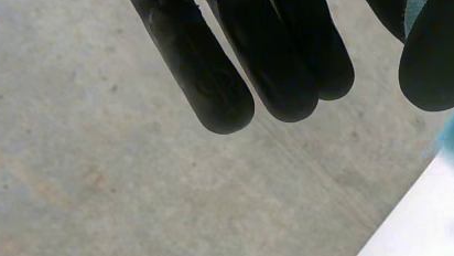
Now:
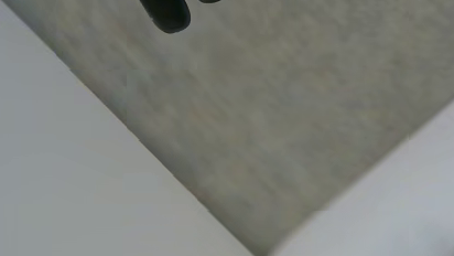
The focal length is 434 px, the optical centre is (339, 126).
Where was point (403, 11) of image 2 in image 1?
[259, 240]
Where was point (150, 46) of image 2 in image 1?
out of view
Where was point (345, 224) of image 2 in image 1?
out of view
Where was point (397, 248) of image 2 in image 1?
out of view
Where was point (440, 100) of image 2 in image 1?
out of view
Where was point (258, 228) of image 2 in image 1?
out of view
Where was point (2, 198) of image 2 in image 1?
out of view
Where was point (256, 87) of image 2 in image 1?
out of view
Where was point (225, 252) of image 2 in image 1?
out of view
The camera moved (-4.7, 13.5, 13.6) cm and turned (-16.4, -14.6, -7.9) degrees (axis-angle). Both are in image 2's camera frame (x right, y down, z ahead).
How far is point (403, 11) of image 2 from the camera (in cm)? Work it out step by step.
Match in image 1: (259, 240)
Lens distortion: small
Corrected for the turn = (259, 240) rotated by (16.4, 14.6, 7.9) degrees = (366, 108)
Parallax in y = 108 − 11 = 97 px
Pixels from centre = 108 − 126 = -18 px
Depth = (focal length × move down − pixels from centre × move ahead) ÷ parallax = (434 × 13.5 − (-18) × 13.6) ÷ 97 = (5859 − (-244.8)) ÷ 97 = 6103.8 ÷ 97 = 62.9 cm
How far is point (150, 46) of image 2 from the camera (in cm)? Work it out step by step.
Match in image 1: out of view, so can't triangulate
Estimated depth ≈ 60.6 cm
